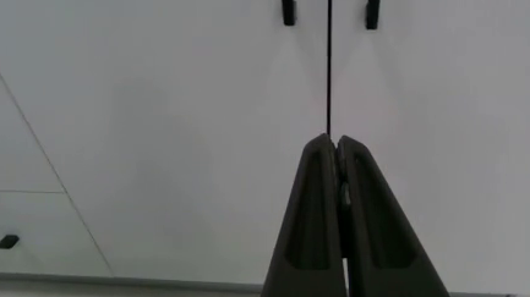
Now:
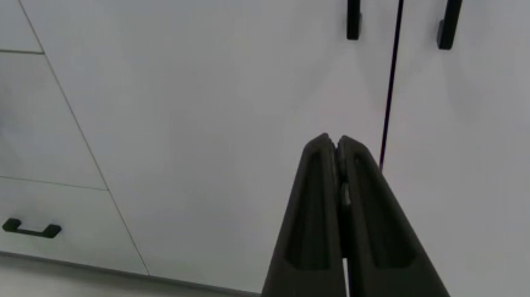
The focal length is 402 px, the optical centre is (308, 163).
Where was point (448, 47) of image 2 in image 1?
[375, 27]
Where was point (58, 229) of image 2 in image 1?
[15, 239]
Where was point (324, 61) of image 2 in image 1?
[266, 47]
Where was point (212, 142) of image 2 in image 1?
[167, 134]
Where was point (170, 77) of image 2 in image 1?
[120, 73]
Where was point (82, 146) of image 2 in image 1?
[35, 149]
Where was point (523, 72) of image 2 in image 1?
[442, 46]
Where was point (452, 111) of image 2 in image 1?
[385, 86]
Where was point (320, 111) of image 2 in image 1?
[266, 96]
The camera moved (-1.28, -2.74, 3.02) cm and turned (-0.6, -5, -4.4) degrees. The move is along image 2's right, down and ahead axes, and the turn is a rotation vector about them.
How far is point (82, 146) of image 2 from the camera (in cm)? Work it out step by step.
In image 1: (35, 149)
Lens distortion: small
Corrected for the turn = (35, 149) rotated by (0.6, 5, 4.4) degrees = (85, 127)
Parallax in y = 127 − 146 = -19 px
Pixels from centre = 127 − 163 = -36 px
Depth = (focal length × move down − pixels from centre × move ahead) / parallax = (402 × (-2.74) − (-36) × 3.02) / (-19) = (-1101.48 − (-108.72)) / (-19) = -992.76 / (-19) = 52.3 cm
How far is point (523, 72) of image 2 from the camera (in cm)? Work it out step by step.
In image 1: (442, 46)
Lens distortion: small
Corrected for the turn = (442, 46) rotated by (0.6, 5, 4.4) degrees = (492, 50)
Parallax in x = 492 − 523 = -31 px
Pixels from centre = 492 − 308 = 184 px
Depth = (focal length × move right − pixels from centre × move ahead) / parallax = (402 × (-1.28) − 184 × 3.02) / (-31) = (-514.56 − 555.68) / (-31) = -1070.24 / (-31) = 34.5 cm
